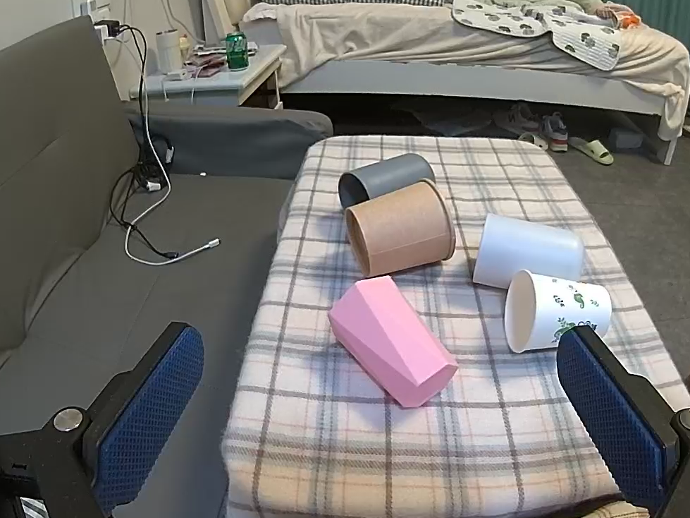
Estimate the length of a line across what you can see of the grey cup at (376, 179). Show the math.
True size ≈ 11.3 cm
Endpoints: (339, 191), (428, 164)
Size in pixels = √((428 − 339)² + (191 − 164)²) = 93 px
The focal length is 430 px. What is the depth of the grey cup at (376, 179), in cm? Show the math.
Distance from the camera = focal length × true size ÷ size in pixels = 430 × 11.3 ÷ 93 = 52.2 cm
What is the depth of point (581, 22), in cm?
160.9
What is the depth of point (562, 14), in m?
1.661
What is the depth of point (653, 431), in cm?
6.2
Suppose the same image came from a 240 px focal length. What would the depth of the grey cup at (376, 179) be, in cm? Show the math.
Distance from the camera = focal length × true size ÷ size in pixels = 240 × 11.3 ÷ 93 = 29.2 cm
